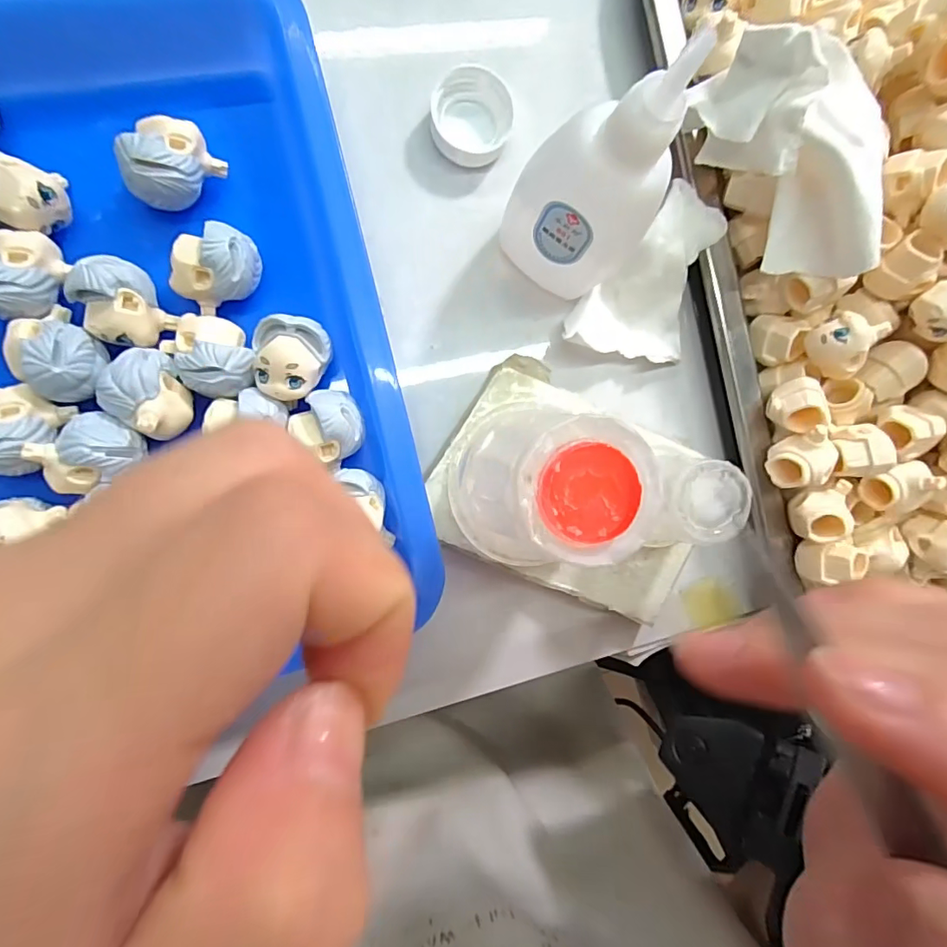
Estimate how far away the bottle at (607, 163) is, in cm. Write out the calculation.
Edge pixels: (707, 29), (537, 285)
Actual size ≈ 9.3 cm
Size in pixels = √((707 - 537)² + (285 - 29)²) = 307 px
Focal length ≈ 510 px
Depth = focal length · actual size / size in pixels = 510 · 9.3 / 307 = 15.4 cm
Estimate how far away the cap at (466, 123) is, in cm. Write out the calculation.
Edge pixels: (471, 64), (471, 168)
Actual size ≈ 3.9 cm
Size in pixels = 168 - 64 = 104 px
Depth = focal length · actual size / size in pixels = 510 · 3.9 / 104 = 19.1 cm
